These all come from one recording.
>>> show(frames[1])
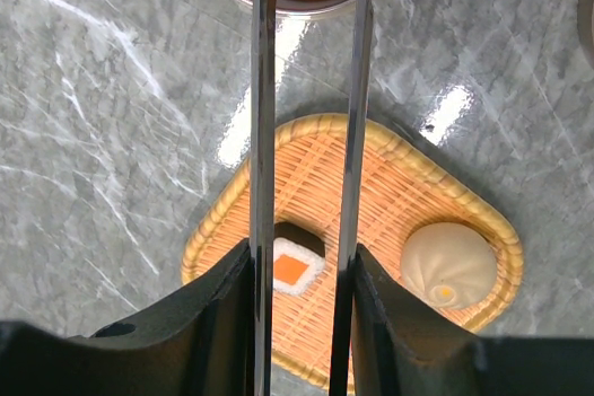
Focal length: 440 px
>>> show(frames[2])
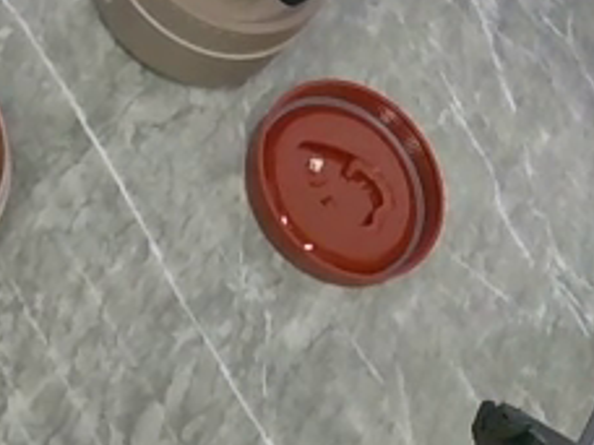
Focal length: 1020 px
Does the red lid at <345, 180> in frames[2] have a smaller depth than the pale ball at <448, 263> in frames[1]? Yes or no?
No.
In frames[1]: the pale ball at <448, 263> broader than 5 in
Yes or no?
No.
